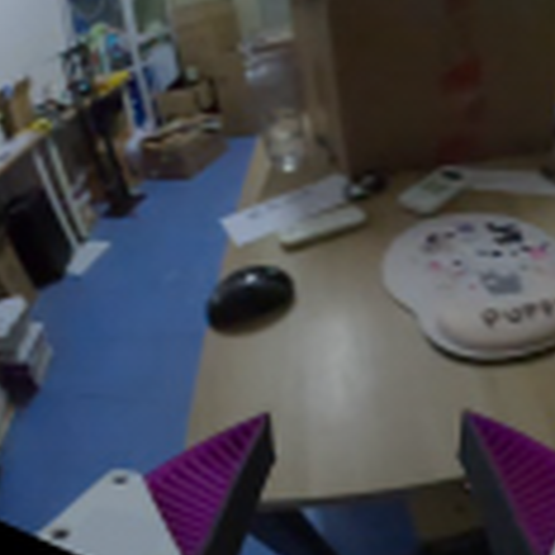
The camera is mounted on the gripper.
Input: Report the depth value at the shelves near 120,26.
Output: 274 centimeters.
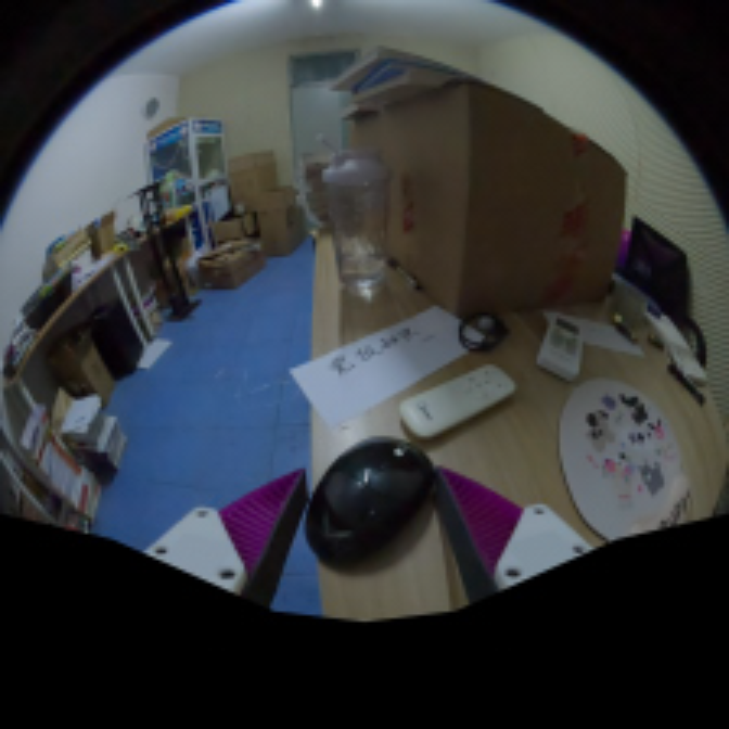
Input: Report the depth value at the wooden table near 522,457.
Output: 21 centimeters.
